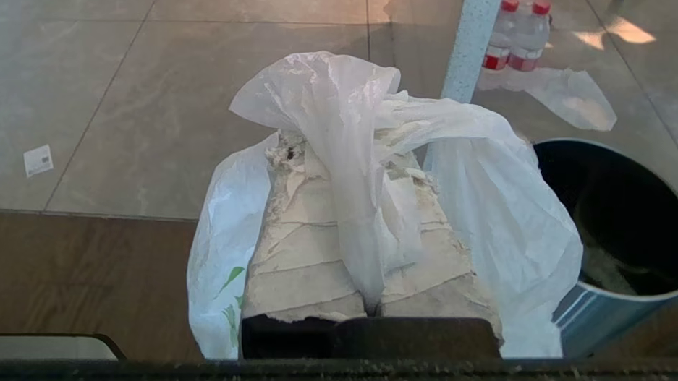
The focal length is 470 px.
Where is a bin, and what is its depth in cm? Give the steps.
Position in the image: (632, 216)
Opposite edges: (612, 149), (632, 325)
Span in the image = sqrt((632 - 612)**2 + (325 - 149)**2) = 177 px
True span ~ 20.7 cm
Distance = focal length * true span / span in the image = 470 * 20.7 / 177 = 55.0 cm
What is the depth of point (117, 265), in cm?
81.2
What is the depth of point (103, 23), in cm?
132.0
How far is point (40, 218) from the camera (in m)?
0.881
